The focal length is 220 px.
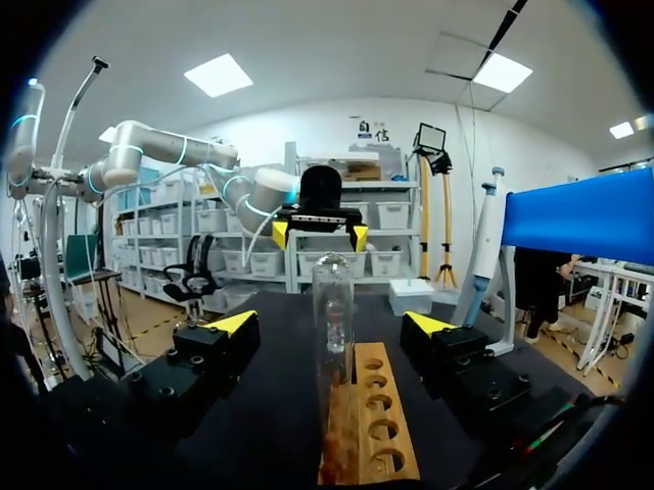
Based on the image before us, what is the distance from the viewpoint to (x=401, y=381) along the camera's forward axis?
253 millimetres

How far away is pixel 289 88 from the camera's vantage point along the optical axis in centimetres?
205.5

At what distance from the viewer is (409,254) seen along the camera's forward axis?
7.193 ft

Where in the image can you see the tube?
(333, 326)

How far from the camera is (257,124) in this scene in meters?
2.452

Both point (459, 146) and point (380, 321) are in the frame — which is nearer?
point (380, 321)

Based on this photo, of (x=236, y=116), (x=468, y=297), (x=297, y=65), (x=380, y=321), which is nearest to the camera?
(x=468, y=297)

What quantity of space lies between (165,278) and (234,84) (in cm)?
259.0

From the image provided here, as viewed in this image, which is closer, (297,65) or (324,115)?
(297,65)

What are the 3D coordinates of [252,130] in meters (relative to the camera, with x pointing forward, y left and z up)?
(2.462, 1.038, 1.434)

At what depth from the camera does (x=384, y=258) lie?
1800 millimetres

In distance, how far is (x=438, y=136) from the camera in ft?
4.967

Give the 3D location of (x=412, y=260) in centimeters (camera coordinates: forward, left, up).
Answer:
(214.3, -84.6, -23.3)

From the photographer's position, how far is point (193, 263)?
6.057 ft

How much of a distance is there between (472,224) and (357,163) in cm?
151.9

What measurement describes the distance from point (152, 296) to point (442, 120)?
15.181 ft

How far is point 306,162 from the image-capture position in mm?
1860

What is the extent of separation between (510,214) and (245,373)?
0.437 m
